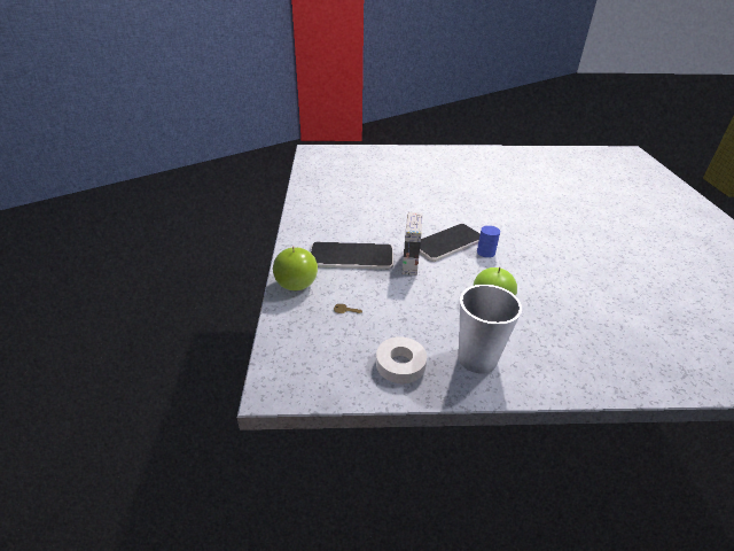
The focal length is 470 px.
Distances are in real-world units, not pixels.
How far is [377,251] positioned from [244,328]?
1.01 m

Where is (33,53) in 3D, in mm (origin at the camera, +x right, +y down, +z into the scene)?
(-1546, -1030, 2163)

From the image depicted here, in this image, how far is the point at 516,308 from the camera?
614mm

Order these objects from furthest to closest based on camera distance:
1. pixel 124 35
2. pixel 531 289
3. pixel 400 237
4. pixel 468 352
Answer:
pixel 124 35
pixel 400 237
pixel 531 289
pixel 468 352

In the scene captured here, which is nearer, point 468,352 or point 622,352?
point 468,352

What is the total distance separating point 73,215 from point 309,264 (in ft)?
7.04

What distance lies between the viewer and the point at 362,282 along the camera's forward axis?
31.88 inches

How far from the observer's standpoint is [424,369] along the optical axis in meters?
0.65

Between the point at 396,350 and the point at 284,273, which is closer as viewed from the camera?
the point at 396,350

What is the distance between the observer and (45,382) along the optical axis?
1514 millimetres

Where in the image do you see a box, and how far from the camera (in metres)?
(412, 243), 0.791 metres

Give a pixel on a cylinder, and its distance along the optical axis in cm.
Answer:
(487, 241), 85.8 cm

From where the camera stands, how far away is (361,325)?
724 millimetres

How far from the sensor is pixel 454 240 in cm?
90.9

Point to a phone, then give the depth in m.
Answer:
[449, 242], 0.902 m

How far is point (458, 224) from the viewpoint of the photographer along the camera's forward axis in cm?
95.9

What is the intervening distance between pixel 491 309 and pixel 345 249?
0.32 m

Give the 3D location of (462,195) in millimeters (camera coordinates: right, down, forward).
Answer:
(221, -184, 1078)

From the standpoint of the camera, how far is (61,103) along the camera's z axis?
2.32 metres

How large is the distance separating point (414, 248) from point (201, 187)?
7.044 feet
